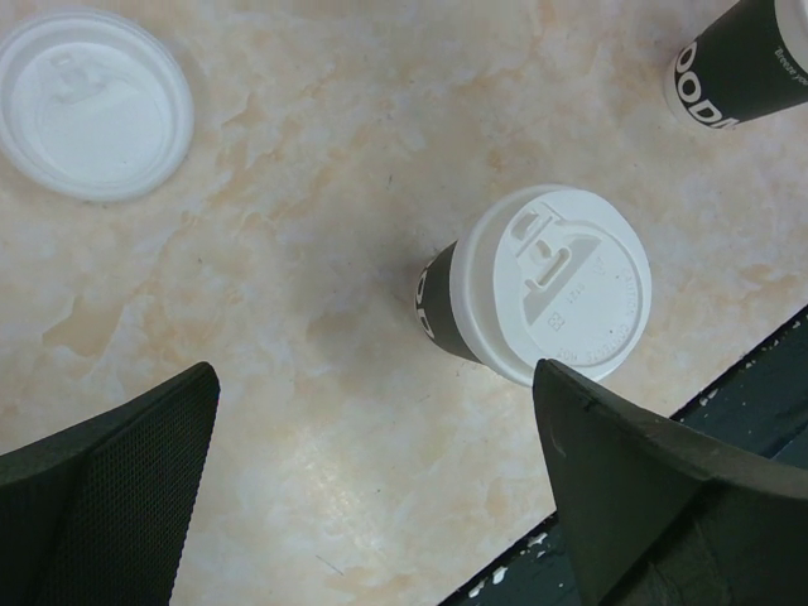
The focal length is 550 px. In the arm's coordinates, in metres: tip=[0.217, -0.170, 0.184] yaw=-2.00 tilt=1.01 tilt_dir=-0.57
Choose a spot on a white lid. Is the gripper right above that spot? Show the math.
White lid: at (89, 107)
Where the gripper would land: (311, 372)
Offset right in the picture ~ -0.119 m
Offset up in the picture ~ 0.133 m
Picture right, in the arm's axes = (cos(yaw), sin(yaw)) = (cos(-2.00), sin(-2.00)) = (-0.416, -0.909)
Picture up, in the arm's axes = (-sin(yaw), cos(yaw)) = (0.909, -0.416)
Move = offset right * picture right + offset up * picture up = -0.119 * (-0.416, -0.909) + 0.133 * (0.909, -0.416) = (0.170, 0.053) m
Target = tip + move = (0.217, -0.170) + (0.170, 0.053) = (0.387, -0.117) m
Distance to move = sqrt(0.170**2 + 0.053**2) = 0.178 m
Lined up (within 0.02 m)? 0.178 >= 0.02, so no
